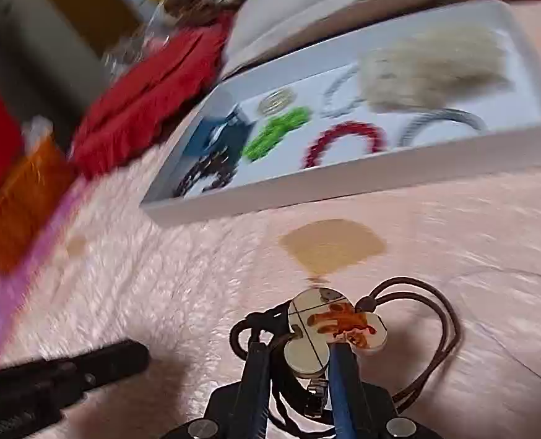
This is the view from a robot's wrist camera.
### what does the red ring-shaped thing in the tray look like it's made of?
small beads, maybe

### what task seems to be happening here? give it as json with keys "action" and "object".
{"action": "picking up", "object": "corded bracelet-like item"}

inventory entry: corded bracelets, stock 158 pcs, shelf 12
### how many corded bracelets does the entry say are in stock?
the entry lists 158 pcs in stock.

### Judge whether the white tray at (350, 185) lies more than 90 mm away from the camera.
yes

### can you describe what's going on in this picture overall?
a gripper is reaching down to a piece of jewelry with dark cords and pale round pieces, lying on a light pinkish cloth. behind it is a white tray holding several colorful bracelet-like items, and there's some blurry red fabric at the upper left.

